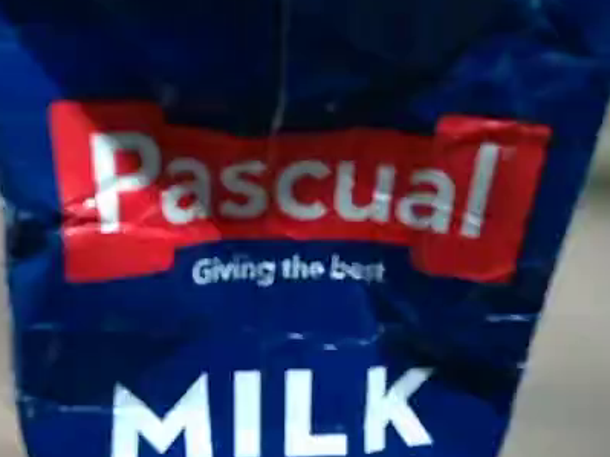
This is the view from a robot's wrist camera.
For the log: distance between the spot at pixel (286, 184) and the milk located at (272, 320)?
The actual distance between the spot at pixel (286, 184) and the milk located at (272, 320) is close to 0.016 m.

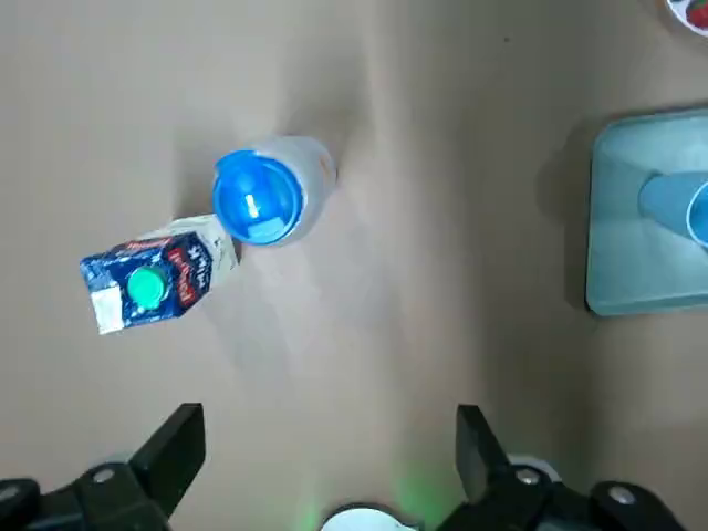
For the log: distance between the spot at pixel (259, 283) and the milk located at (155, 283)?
The actual distance between the spot at pixel (259, 283) and the milk located at (155, 283) is close to 0.210 m.

